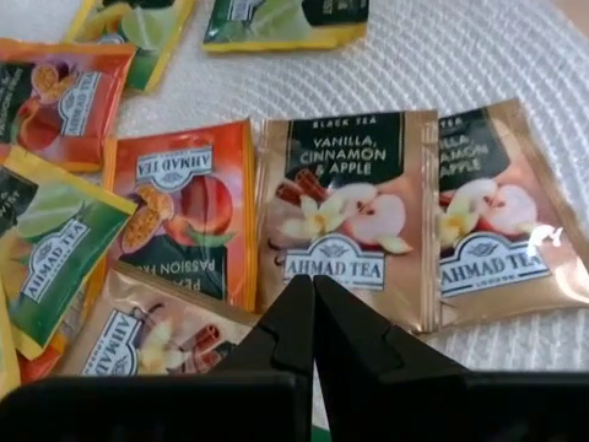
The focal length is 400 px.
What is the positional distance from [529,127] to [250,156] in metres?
0.101

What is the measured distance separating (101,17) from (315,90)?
0.413ft

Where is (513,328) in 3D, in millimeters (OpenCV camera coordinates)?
(64, 31, 119)

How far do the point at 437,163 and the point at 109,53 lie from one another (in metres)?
0.159

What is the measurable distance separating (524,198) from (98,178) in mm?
161

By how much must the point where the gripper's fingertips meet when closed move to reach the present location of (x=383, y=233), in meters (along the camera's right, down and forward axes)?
(0.024, -0.015, 0.023)

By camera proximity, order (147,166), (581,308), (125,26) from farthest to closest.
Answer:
1. (125,26)
2. (147,166)
3. (581,308)

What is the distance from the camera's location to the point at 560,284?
0.121m

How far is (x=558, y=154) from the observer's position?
0.465ft

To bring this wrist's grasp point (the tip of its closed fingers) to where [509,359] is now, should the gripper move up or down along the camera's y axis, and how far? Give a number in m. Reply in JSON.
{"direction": "down", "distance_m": 0.020}

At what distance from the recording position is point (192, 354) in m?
0.124

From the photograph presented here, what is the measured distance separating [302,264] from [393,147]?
0.052 m

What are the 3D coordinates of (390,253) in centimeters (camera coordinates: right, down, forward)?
(3.1, 1.0, 12.9)

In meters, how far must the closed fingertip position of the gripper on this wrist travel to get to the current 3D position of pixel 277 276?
0.026

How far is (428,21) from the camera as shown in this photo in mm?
174

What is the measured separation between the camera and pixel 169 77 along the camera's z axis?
18.2cm

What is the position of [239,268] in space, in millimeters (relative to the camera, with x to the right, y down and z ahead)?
(-19, 16, 135)

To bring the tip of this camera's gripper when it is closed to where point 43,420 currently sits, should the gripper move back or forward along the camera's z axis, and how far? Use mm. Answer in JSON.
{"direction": "back", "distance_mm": 75}

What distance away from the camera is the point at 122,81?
180 mm

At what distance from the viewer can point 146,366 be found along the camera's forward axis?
0.124 metres

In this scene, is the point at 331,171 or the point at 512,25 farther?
the point at 512,25

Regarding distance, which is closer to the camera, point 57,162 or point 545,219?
point 545,219

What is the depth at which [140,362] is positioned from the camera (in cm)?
12.5

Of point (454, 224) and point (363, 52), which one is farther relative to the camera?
point (363, 52)

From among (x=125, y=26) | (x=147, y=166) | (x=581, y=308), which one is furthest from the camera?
(x=125, y=26)

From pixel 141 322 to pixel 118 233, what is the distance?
0.037 m

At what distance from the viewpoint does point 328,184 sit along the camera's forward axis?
14.2 cm
